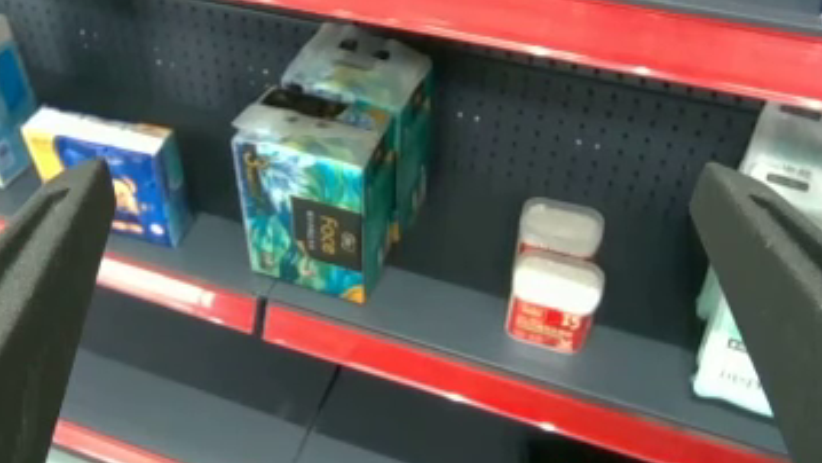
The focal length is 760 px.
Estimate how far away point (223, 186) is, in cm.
89.0
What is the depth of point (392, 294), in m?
0.779
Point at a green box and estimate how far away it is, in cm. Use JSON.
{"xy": [314, 140], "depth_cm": 67.2}
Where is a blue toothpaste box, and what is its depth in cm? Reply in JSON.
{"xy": [69, 138], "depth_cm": 74.2}
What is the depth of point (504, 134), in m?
0.849
